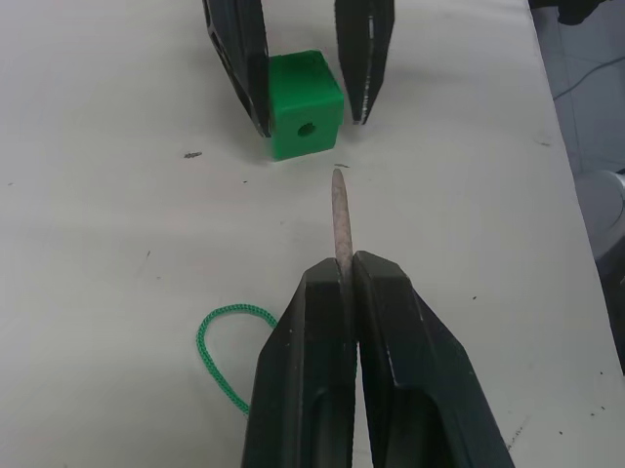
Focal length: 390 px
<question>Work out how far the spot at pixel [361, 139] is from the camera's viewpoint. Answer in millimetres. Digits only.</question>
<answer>172</answer>
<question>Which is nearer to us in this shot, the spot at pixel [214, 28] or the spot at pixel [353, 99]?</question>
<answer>spot at pixel [214, 28]</answer>
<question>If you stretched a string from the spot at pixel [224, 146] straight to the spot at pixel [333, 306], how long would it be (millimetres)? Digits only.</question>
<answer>117</answer>
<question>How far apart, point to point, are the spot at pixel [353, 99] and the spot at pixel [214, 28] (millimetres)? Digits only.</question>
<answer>58</answer>
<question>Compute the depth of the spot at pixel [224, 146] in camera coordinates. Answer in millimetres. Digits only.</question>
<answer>167</answer>
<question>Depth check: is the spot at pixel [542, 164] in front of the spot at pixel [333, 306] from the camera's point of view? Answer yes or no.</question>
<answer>no</answer>
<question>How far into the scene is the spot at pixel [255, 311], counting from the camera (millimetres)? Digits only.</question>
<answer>135</answer>
